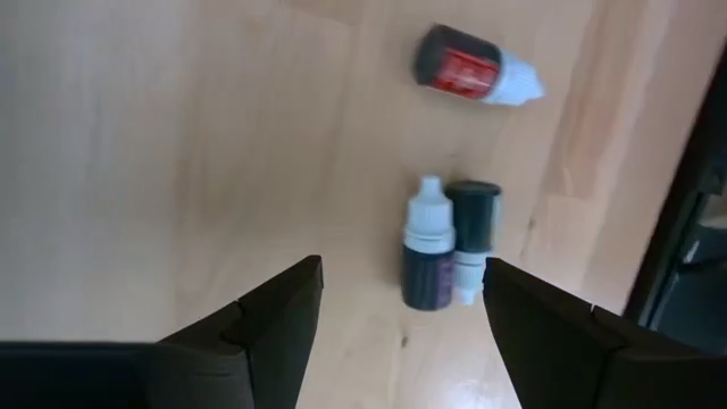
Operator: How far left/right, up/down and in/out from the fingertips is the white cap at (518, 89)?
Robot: Right: 1.6 inches; up: 2.0 inches; forward: 1.3 inches
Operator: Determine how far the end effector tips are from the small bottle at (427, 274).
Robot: 1.0 inches
